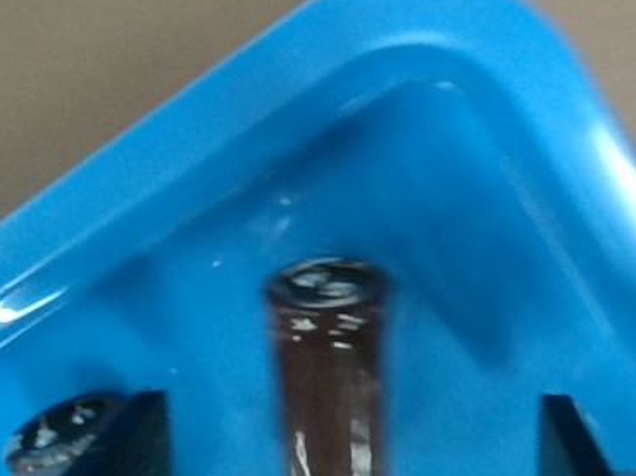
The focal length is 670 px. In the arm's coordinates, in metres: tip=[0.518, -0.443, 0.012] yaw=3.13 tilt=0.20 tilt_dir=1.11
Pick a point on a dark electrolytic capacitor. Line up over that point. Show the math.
Dark electrolytic capacitor: at (333, 390)
Where the gripper would land: (353, 434)
Error right in the picture ≈ -0.003 m
Error up in the picture ≈ 0.017 m
Picture right, in the arm's axes = (cos(yaw), sin(yaw)) = (cos(3.13), sin(3.13)) = (-1.000, 0.012)
Picture up, in the arm's axes = (-sin(yaw), cos(yaw)) = (-0.012, -1.000)
Move = error right · picture right + error up · picture up = -0.003 · (-1.000, 0.012) + 0.017 · (-0.012, -1.000) = (0.003, -0.017) m
Target = tip + move = (0.518, -0.443) + (0.003, -0.017) = (0.521, -0.460) m
Distance to move = √(0.003² + (-0.017)²) = 0.017 m
Lined up already (within 0.02 m)? 0.017 < 0.02, so yes
